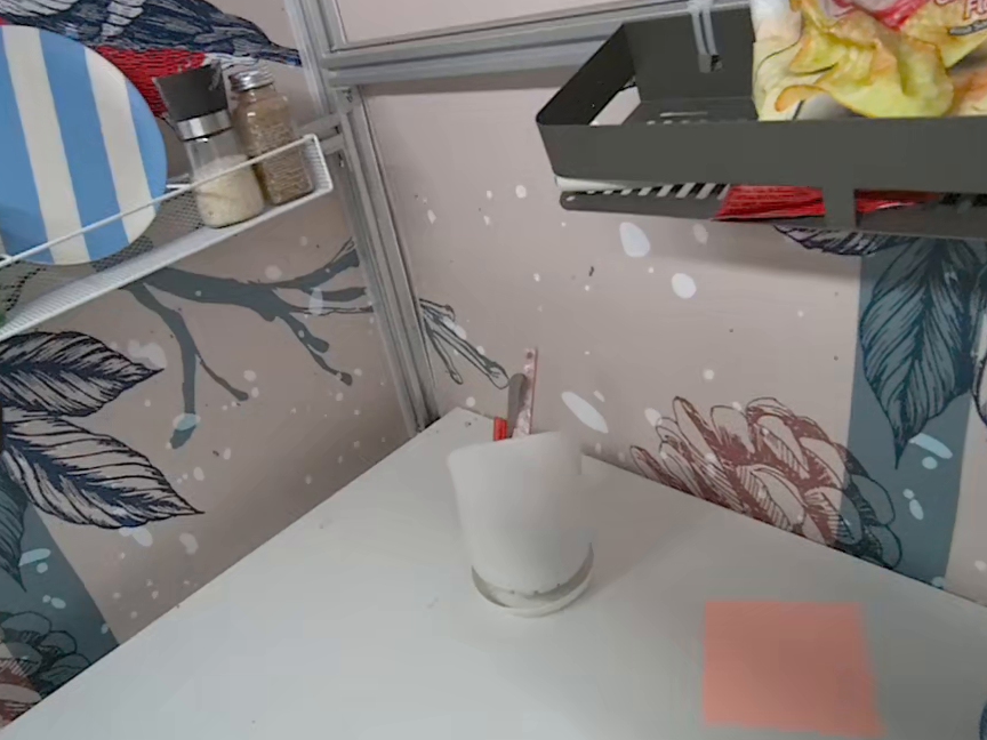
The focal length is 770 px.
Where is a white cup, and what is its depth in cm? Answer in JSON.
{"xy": [522, 500], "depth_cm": 62.2}
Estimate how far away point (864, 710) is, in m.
0.544
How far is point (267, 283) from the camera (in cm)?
88.2
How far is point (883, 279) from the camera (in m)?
0.573
